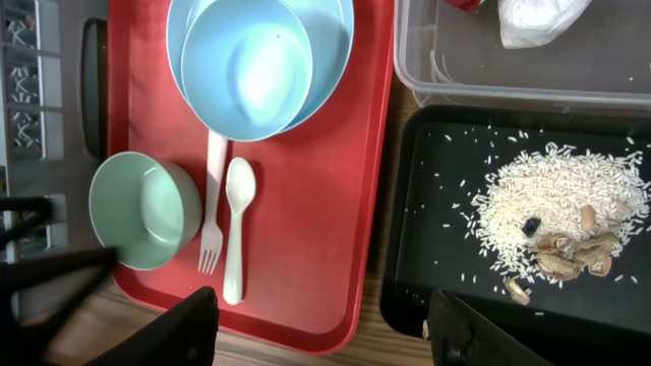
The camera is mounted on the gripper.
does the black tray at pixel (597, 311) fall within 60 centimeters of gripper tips yep
